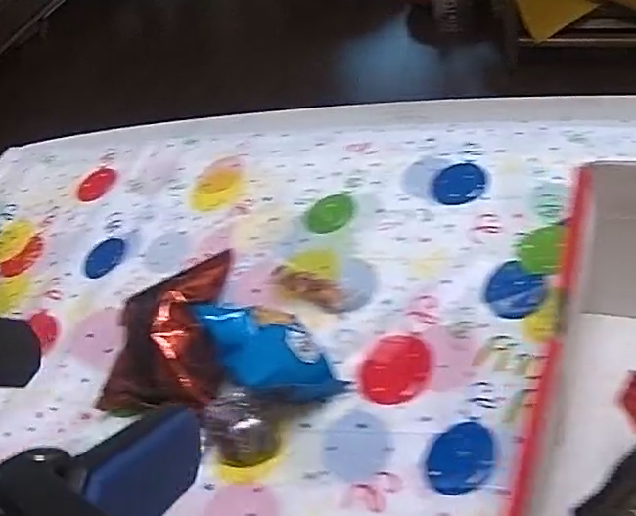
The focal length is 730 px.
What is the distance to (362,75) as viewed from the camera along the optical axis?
2.216 meters

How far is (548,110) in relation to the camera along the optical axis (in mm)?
577

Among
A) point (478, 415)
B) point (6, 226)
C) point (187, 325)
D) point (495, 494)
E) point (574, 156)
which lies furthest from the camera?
point (6, 226)

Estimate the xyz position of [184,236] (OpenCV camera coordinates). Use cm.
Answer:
(-10.1, -1.6, 54.3)

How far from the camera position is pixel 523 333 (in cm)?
40.5

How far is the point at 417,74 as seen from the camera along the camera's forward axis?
2155 mm

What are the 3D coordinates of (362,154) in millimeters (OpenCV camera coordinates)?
(35, -82, 576)

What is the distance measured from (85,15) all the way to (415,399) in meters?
3.256

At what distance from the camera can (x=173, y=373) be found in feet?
1.284

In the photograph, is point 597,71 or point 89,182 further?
point 597,71

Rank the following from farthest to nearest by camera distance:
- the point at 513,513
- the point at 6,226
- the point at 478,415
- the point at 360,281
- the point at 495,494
the point at 6,226 → the point at 360,281 → the point at 478,415 → the point at 495,494 → the point at 513,513

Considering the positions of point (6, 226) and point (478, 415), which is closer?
point (478, 415)

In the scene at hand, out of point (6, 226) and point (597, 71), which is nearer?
point (6, 226)

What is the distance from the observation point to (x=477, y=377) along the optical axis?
389 millimetres

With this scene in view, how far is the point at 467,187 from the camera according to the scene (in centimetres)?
52.0

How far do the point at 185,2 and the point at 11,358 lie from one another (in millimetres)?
3104

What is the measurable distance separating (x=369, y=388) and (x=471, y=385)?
0.185 feet

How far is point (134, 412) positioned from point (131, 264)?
140 mm

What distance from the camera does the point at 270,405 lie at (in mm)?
404

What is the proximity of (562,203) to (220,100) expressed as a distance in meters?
1.896

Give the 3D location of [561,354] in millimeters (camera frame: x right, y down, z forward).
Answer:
(96, 39, 278)

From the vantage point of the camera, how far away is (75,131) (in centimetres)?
228.2

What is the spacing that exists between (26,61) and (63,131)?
0.810 metres
